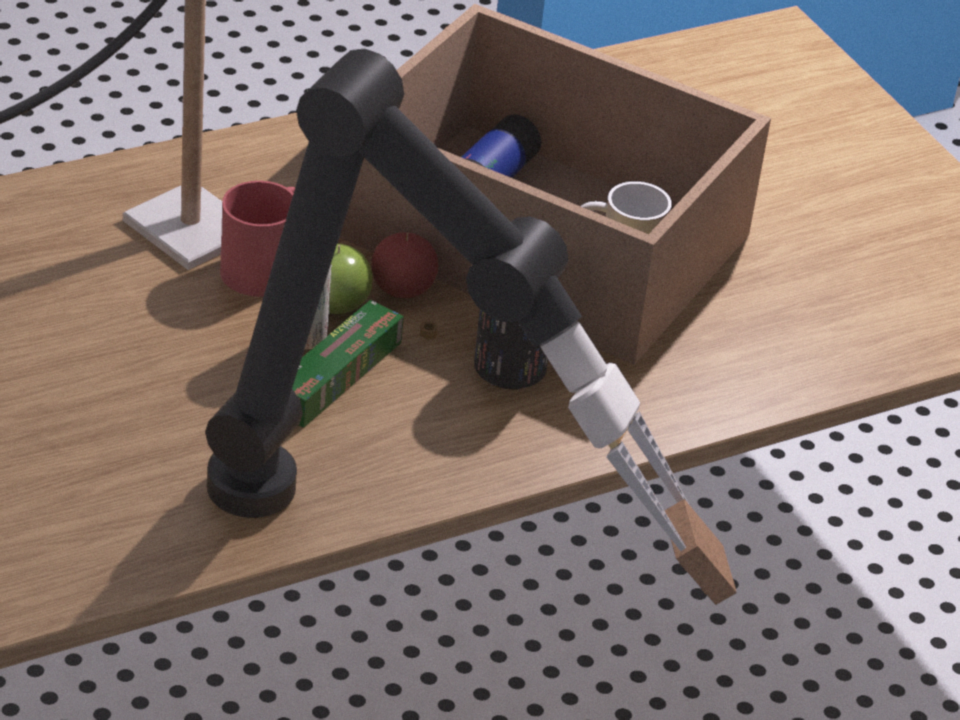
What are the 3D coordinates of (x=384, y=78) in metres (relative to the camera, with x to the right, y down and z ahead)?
(-0.086, -0.255, 2.404)

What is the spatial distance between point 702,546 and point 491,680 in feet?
3.714

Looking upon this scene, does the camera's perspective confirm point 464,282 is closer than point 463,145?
Yes

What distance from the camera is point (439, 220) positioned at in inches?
96.49

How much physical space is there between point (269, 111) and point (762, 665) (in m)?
1.453

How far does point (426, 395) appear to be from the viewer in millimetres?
2912

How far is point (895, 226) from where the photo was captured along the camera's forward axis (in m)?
3.230

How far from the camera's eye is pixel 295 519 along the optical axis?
107.97 inches

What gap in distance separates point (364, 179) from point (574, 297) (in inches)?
11.16

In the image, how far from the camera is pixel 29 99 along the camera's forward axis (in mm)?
2797

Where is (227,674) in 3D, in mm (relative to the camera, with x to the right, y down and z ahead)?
(-337, 419, 3542)

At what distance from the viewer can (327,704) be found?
11.535 ft

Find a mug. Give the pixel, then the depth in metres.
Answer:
(252, 233), 2.963 metres

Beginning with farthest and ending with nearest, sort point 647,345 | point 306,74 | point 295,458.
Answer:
1. point 306,74
2. point 647,345
3. point 295,458

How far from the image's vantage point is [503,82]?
324.4 cm

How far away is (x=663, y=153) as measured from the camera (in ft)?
10.418

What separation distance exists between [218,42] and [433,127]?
156.5 centimetres

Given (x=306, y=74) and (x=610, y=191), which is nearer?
(x=610, y=191)
